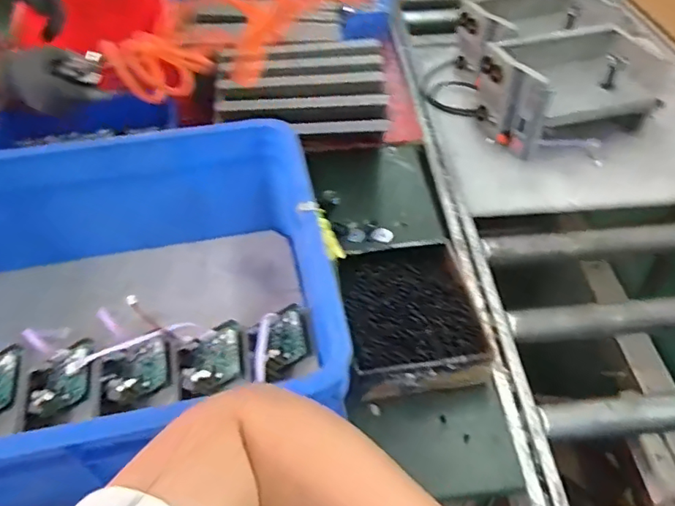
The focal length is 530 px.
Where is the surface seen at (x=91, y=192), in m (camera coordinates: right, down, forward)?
(-0.342, -0.084, 0.766)

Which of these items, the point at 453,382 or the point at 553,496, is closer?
the point at 553,496

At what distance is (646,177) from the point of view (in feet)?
2.922

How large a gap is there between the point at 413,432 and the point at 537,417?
0.153m

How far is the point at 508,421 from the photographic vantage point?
0.629 metres

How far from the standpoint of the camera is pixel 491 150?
0.980m

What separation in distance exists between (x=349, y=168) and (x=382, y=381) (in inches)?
18.02

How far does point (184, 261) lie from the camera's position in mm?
795

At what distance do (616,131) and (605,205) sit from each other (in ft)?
0.717

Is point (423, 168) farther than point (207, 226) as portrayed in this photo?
Yes

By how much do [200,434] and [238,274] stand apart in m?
0.482

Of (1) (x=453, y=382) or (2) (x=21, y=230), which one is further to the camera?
(2) (x=21, y=230)

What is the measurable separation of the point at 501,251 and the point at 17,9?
43.60 inches

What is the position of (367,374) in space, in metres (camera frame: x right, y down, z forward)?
(0.035, 0.142, 0.624)

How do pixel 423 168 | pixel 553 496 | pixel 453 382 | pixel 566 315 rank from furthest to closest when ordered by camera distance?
1. pixel 423 168
2. pixel 566 315
3. pixel 453 382
4. pixel 553 496

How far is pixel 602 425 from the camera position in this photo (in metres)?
0.645

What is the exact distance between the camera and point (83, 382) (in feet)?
1.931

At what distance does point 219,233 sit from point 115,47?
0.296 m

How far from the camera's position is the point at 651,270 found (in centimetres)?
134.4

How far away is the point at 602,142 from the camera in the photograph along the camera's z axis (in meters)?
0.973

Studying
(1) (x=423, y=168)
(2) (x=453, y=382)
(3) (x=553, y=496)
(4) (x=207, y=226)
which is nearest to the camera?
(3) (x=553, y=496)

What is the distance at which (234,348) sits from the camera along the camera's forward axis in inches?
24.07

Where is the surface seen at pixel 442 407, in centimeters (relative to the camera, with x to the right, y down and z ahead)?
(12.7, 18.6, 63.8)
